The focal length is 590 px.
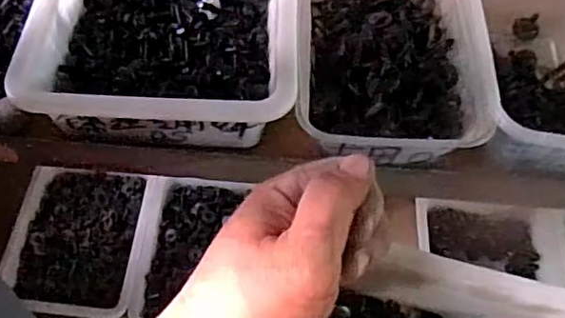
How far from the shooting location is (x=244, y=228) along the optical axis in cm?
28.4

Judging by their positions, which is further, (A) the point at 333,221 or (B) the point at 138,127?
(B) the point at 138,127

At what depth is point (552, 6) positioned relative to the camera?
1.543ft

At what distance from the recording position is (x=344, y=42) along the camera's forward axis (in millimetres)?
407

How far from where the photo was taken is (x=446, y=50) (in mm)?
414

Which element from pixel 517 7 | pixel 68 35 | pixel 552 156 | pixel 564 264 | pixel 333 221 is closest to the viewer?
pixel 333 221

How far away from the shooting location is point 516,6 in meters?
0.472

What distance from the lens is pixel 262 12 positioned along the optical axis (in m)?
0.442

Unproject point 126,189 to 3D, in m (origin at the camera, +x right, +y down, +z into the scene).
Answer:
(-0.231, 0.045, 0.856)

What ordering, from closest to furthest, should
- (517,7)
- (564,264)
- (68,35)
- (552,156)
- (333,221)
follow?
(333,221)
(552,156)
(68,35)
(517,7)
(564,264)

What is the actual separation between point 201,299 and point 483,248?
69.5cm

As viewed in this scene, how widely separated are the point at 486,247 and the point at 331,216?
0.676 meters

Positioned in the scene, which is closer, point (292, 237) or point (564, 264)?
point (292, 237)

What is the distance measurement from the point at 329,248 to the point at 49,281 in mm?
617

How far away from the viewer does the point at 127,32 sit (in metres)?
0.423

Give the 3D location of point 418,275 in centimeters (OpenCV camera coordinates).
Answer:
(7.2, 6.2, 33.3)

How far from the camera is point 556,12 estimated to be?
473 mm

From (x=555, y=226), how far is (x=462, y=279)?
1.922 feet

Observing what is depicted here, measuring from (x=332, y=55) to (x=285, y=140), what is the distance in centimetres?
6.5

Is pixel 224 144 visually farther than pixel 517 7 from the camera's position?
No

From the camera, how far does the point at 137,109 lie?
37.1cm

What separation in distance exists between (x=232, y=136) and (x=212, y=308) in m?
0.147

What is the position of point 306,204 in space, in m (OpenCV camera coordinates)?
(0.010, 0.021, 0.277)
